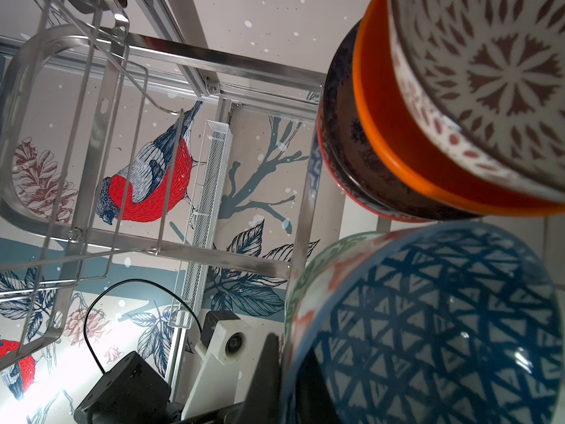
Q: Can you measure pixel 150,56 to pixel 37,392 in centimeters? Number only.
A: 88.4
Q: Camera distance of pixel 162,170 in centimeters? Number only.
A: 65.4
Q: Where along the depth axis is pixel 10,370, counting from the camera in centimeters? Number only.
A: 64.2
Q: How far off is pixel 37,392 from whoever took this picture in centimeters? Number only.
A: 64.3
Q: Find the depth of pixel 562,85. (Unit: centimeters) Number only.
A: 9.0
Q: At what distance from the camera does pixel 459,43 appear in centimeters? Number only.
A: 9.8
Q: Let me know the depth of pixel 45,354. (Unit: centimeters) Number only.
A: 64.3
